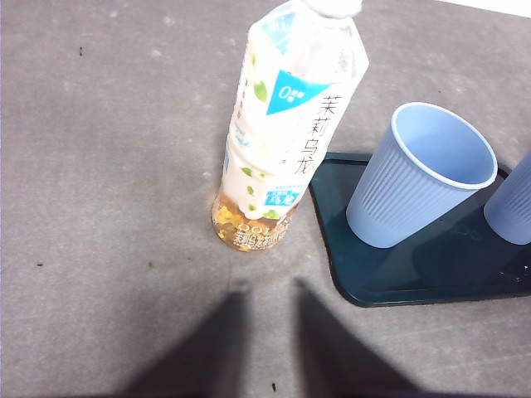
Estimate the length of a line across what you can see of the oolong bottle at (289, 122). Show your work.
Actual size ≈ 5.9 cm
Opposite edges: (233, 111), (333, 132)
Apparent size = √((333 − 233)² + (132 − 111)²) = 102 px
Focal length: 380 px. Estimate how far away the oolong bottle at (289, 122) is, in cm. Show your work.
Depth = focal length × actual size / apparent size = 380 × 5.9 / 102 = 22.0 cm
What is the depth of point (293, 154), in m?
0.218
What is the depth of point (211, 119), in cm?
38.4
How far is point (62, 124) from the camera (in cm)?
33.2
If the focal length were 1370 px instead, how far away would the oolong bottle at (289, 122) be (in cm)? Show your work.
Depth = focal length × actual size / apparent size = 1370 × 5.9 / 102 = 79.2 cm
